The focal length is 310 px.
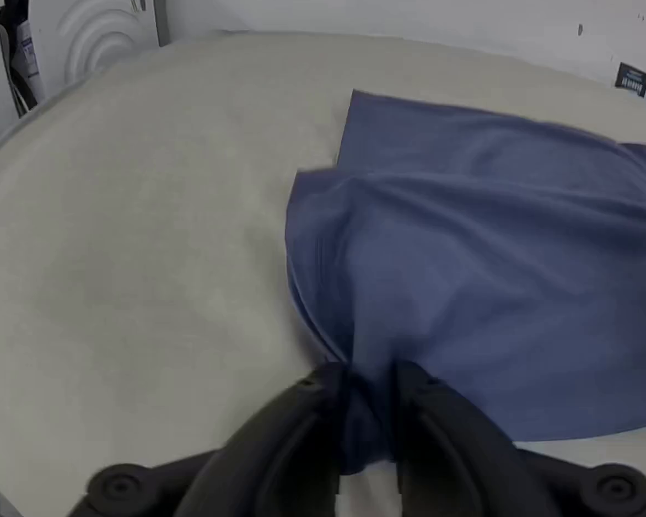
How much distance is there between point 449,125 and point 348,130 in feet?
0.31

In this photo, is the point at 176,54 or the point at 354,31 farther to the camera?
the point at 354,31

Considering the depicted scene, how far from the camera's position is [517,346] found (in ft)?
0.41

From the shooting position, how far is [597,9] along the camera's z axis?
545 mm

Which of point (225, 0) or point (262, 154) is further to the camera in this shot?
point (225, 0)

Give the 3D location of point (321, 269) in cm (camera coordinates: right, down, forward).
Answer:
(-0.1, 0.5, 14.8)

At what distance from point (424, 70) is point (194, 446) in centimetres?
54.9

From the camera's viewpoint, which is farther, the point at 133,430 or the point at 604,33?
the point at 604,33

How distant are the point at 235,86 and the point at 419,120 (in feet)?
0.86

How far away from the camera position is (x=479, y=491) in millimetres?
45

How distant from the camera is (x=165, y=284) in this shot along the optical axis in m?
0.16

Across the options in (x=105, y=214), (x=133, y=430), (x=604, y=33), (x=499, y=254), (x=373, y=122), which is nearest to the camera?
(x=133, y=430)

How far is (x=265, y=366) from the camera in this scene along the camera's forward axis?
0.426ft

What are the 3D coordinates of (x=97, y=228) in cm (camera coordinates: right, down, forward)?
(-16.6, -1.8, 19.4)

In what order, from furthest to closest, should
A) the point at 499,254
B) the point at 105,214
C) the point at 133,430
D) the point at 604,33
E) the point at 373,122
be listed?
the point at 604,33 > the point at 373,122 > the point at 105,214 > the point at 499,254 > the point at 133,430

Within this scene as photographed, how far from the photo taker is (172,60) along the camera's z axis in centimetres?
57.3

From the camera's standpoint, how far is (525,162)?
0.21 metres

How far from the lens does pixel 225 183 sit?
216 millimetres

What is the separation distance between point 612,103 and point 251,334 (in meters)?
0.85

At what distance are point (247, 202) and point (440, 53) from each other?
0.66 m

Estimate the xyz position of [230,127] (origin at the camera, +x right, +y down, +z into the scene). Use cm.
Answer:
(-9.3, -12.5, 28.0)

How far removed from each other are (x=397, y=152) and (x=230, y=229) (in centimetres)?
13.4

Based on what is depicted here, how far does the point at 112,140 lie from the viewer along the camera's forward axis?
0.954ft
